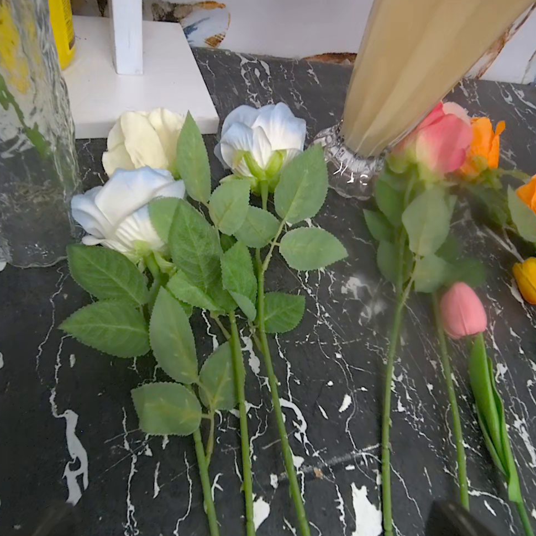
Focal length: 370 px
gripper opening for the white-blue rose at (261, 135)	6.4 cm
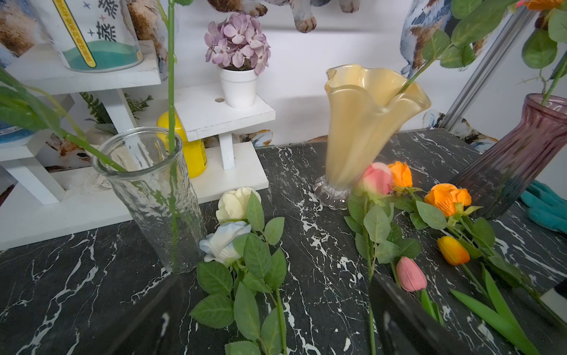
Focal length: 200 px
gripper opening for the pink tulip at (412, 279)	3.4 cm
